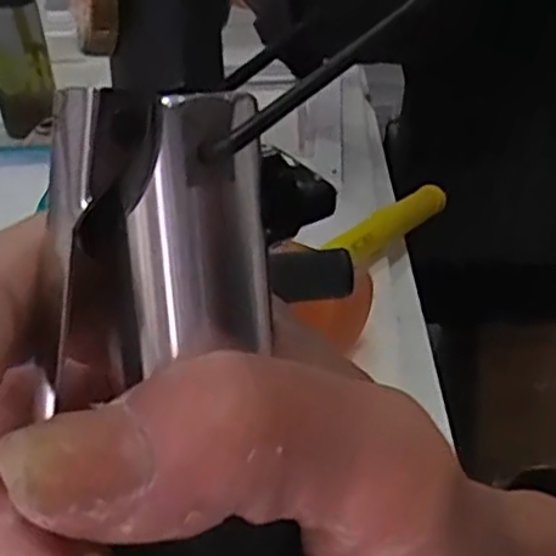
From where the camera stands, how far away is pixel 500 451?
40.72 inches

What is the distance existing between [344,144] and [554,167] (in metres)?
0.285

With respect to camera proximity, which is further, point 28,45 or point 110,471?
point 28,45

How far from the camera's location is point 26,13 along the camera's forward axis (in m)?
1.021

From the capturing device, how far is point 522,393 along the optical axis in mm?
973

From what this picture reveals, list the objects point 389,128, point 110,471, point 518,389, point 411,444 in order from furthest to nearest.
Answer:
point 389,128 → point 518,389 → point 411,444 → point 110,471

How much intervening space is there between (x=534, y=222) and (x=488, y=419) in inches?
12.44

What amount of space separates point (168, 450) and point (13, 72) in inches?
40.03

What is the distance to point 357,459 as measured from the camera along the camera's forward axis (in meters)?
0.119

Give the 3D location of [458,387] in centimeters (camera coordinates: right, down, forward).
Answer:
(23.7, 14.4, 100.5)

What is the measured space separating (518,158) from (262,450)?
936 mm

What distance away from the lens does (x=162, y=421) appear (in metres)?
0.108

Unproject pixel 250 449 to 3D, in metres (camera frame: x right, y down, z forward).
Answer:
(-0.004, 0.024, 0.108)

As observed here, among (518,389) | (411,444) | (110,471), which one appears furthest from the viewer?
(518,389)

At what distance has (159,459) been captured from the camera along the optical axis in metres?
0.106

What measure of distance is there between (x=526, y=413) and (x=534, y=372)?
0.074 metres

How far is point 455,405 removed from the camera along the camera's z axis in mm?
1013

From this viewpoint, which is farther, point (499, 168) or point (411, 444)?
point (499, 168)

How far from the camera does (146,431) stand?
10.8 cm

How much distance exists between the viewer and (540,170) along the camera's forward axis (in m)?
0.986

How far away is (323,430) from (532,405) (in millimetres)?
934

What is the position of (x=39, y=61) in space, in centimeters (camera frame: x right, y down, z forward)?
(-31.8, -28.9, 103.4)

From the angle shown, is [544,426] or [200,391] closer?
[200,391]
